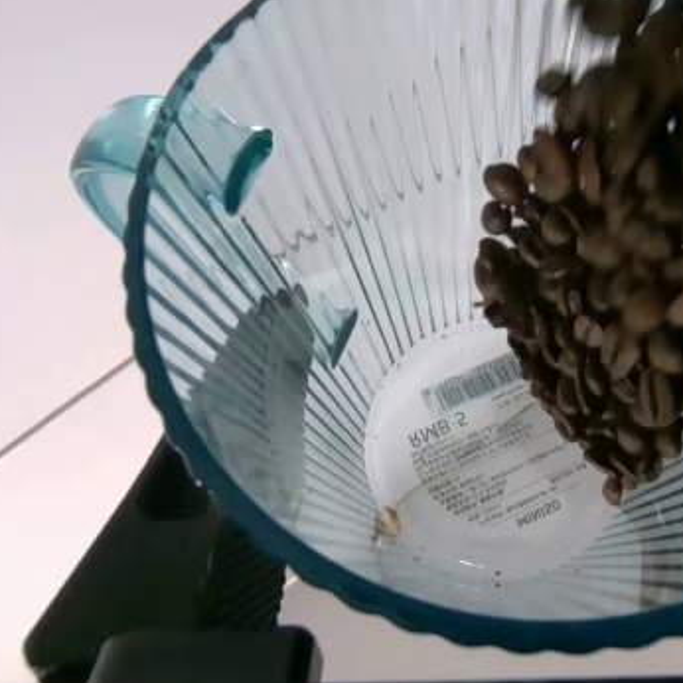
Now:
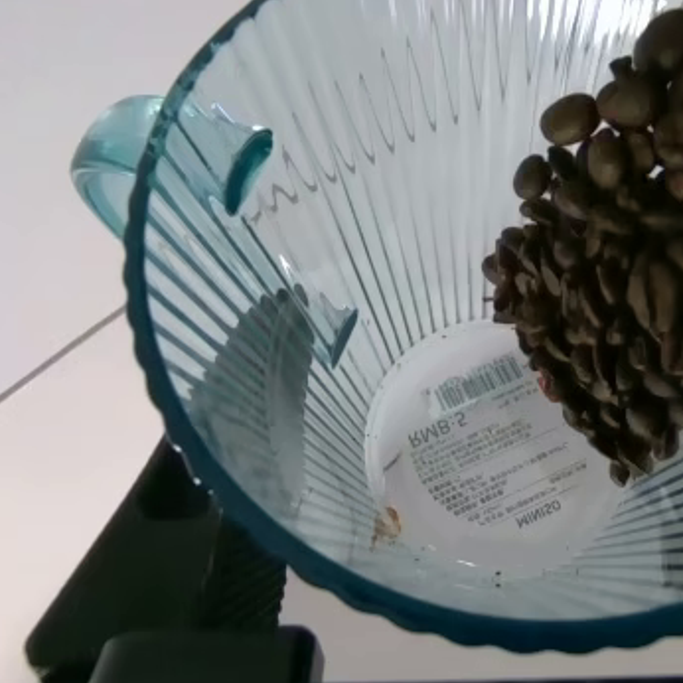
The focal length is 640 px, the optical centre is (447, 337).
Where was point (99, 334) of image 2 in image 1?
[112, 381]
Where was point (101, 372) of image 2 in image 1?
[109, 417]
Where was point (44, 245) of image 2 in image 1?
[61, 297]
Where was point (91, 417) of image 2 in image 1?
[100, 463]
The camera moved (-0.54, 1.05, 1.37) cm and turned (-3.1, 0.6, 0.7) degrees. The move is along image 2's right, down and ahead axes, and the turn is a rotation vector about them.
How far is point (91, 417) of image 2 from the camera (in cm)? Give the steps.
In image 1: (100, 463)
Lens distortion: small
Corrected for the turn = (100, 463) rotated by (3.1, -0.6, -0.7) degrees = (96, 432)
Disparity in y = 432 − 417 = 15 px
Pixels from centre = 432 − 337 = 95 px
Depth = (focal length × move down − pixels from centre × move ahead) ÷ disparity = (640 × 1.05 − 95 × 1.37) ÷ 15 = (672 − 130.15) ÷ 15 = 541.85 ÷ 15 = 36.1 cm
